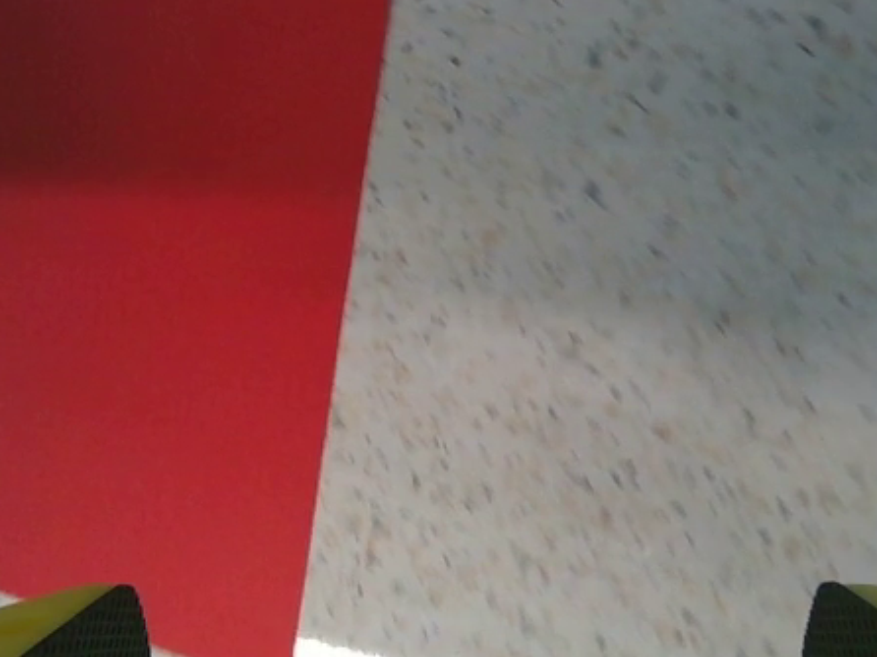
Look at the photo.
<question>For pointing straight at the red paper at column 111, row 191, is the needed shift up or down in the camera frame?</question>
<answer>Up.</answer>
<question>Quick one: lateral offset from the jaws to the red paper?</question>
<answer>4.2 inches to the left.</answer>
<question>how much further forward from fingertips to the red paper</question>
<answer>6.0 inches.</answer>
